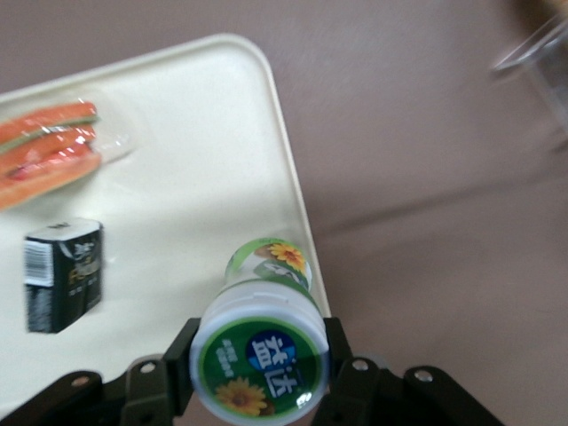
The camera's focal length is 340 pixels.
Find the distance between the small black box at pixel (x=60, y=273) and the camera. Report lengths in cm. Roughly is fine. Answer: 24
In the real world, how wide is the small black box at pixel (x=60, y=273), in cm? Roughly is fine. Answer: 6
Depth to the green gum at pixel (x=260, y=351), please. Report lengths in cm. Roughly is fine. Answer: 12
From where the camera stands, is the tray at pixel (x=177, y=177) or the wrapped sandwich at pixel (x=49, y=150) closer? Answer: wrapped sandwich
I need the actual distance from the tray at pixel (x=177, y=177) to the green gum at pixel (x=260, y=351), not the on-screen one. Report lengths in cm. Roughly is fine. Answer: 19
